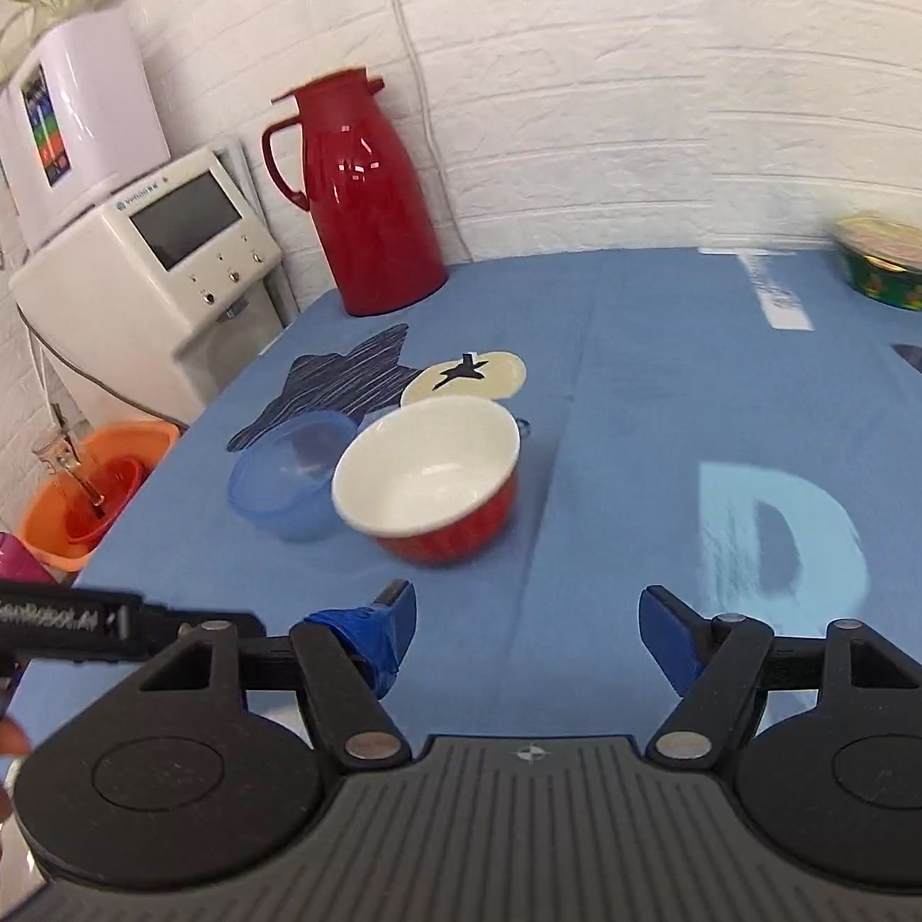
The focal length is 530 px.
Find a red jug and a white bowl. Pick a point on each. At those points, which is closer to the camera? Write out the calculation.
Red jug: pixel (362, 196), depth ≈ 51.1 cm
White bowl: pixel (425, 465), depth ≈ 33.0 cm
Comparison: 33.0 < 51.1
Answer: white bowl
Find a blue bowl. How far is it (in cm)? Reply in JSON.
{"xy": [279, 488], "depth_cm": 36.1}
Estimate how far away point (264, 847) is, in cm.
3.6
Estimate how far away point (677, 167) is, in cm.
52.0
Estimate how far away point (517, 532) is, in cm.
30.5
